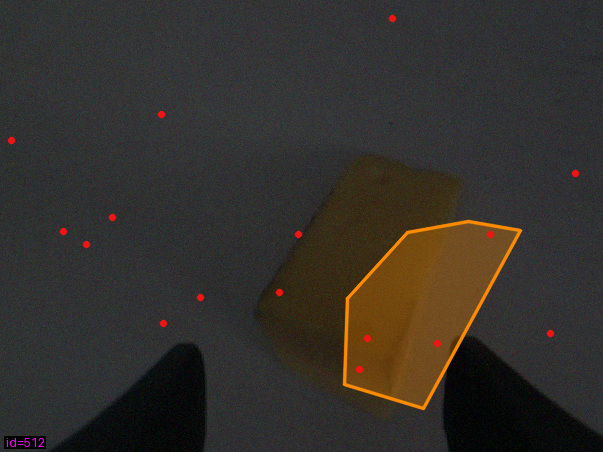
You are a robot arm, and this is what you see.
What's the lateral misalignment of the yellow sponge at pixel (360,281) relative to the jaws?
0.009 m right.
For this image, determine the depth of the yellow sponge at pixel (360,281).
Approx. 0.131 m.
